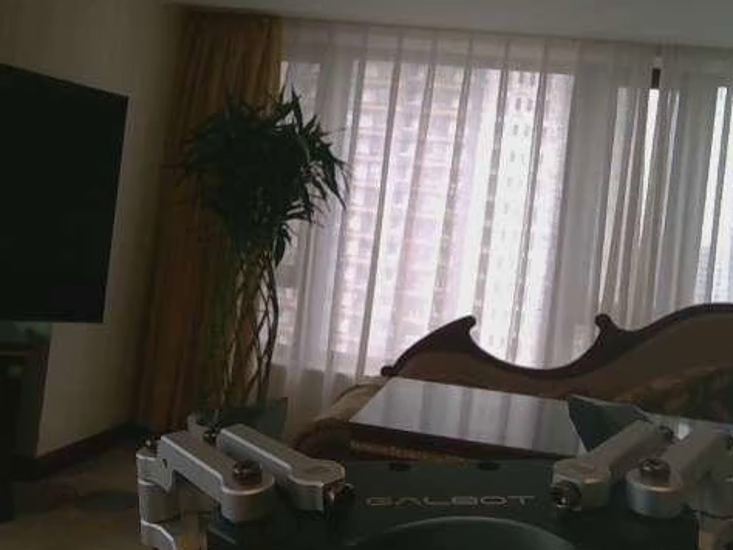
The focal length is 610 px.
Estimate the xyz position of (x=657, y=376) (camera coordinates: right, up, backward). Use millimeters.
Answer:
(1110, -385, -2259)

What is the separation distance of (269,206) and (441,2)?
1159 mm

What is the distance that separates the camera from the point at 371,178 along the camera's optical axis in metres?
3.155

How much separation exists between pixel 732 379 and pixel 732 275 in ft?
3.263

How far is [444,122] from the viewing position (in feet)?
10.123

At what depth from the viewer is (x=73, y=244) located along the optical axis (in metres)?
2.376

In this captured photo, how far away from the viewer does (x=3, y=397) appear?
2.159 m

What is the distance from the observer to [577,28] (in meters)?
2.733

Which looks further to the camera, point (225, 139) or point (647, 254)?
point (647, 254)

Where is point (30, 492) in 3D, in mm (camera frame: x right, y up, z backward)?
(-1317, -853, -2457)

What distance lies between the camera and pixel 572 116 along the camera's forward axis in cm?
297.6

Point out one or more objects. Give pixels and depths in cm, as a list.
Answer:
- dark TV (2, 184): 221.0 cm

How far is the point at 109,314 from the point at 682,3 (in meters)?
2.804

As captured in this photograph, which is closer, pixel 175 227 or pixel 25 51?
pixel 25 51

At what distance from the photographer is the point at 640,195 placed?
2927 mm

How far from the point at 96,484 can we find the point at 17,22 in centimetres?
193.7

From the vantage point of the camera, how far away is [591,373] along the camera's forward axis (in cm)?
240.7

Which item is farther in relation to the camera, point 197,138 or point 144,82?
point 144,82
